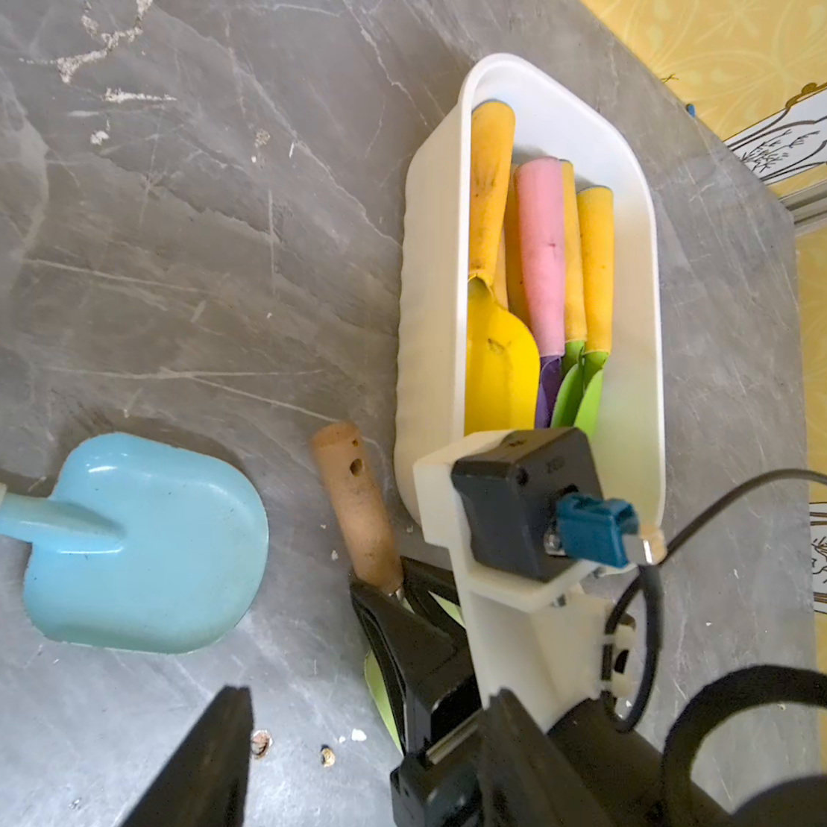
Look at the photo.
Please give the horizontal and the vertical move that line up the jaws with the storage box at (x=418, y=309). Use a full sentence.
Aligning the claw with the storage box at (x=418, y=309) in the gripper frame takes 3.2 cm to the right and 2.7 cm up.
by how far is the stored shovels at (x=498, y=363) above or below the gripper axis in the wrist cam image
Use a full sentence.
The tool-frame vertical offset from the gripper line to the stored shovels at (x=498, y=363) comes out to 0.8 cm up.
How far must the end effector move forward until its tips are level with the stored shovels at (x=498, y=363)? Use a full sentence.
The axial distance from the jaws to the stored shovels at (x=498, y=363) is 16.6 cm.
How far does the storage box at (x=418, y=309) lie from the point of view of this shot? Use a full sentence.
The distance between the camera and the storage box at (x=418, y=309) comes out to 25.2 cm.
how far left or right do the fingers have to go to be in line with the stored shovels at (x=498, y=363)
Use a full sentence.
The horizontal offset in the image from the tool tip to the stored shovels at (x=498, y=363) is 6.9 cm to the right.
